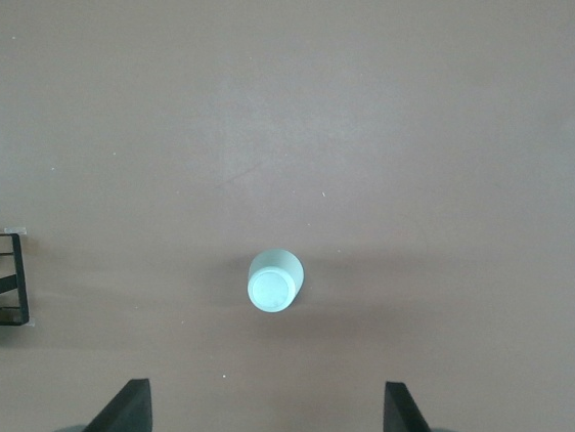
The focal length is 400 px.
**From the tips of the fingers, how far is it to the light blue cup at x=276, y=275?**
29.7 centimetres

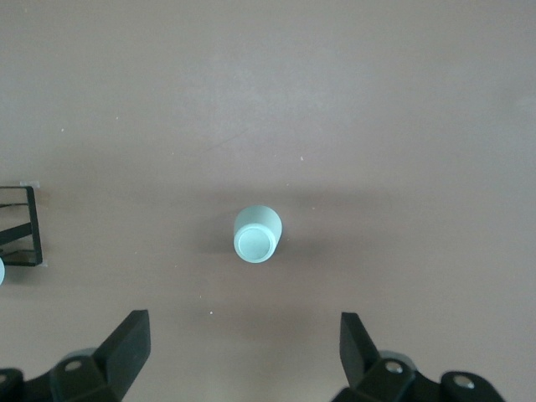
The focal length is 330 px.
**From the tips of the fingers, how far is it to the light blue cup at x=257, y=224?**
27.2 centimetres

